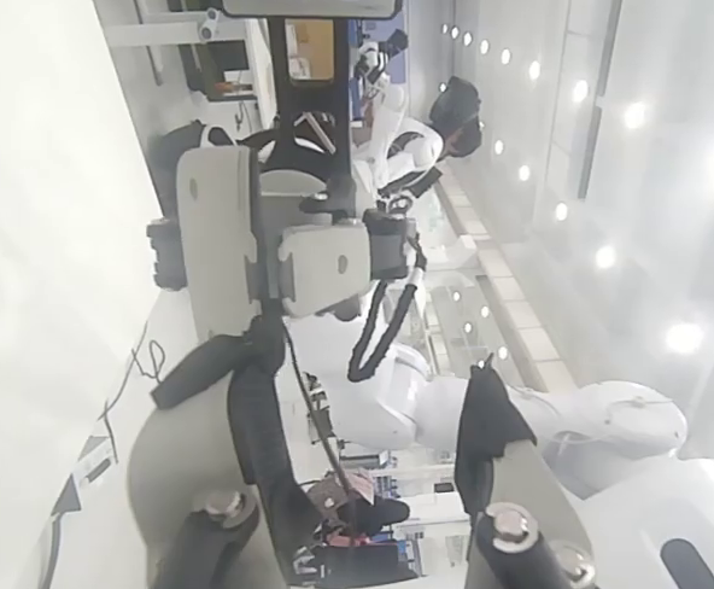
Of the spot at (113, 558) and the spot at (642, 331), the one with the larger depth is the spot at (642, 331).
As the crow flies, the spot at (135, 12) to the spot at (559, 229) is 5.31 meters.
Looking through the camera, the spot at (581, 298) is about 6.14 meters away.
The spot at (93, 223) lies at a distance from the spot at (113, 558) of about 1.50 meters.
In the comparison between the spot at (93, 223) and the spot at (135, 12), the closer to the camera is the spot at (93, 223).
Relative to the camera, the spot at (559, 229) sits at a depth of 6.58 meters.
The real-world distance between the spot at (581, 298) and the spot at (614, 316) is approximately 0.50 meters.
